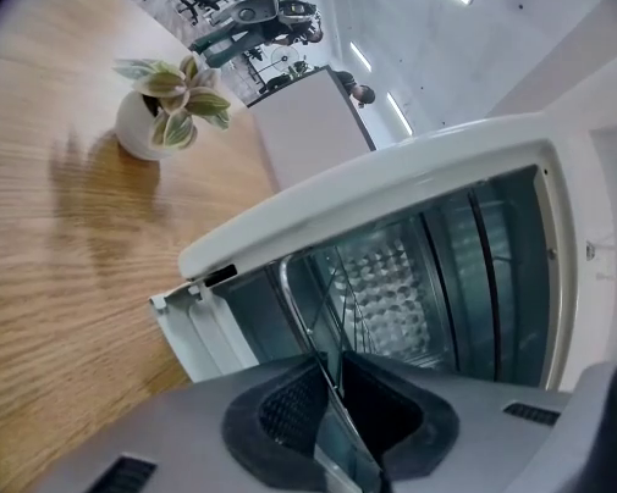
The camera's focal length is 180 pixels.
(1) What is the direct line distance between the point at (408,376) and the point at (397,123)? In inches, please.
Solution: It's about 204.5 in.
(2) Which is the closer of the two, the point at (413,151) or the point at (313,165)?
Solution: The point at (413,151) is nearer the lens.
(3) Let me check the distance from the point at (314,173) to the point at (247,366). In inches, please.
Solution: The distance is about 15.5 in.
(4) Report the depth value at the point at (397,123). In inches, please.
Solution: Approximately 146.6 in.
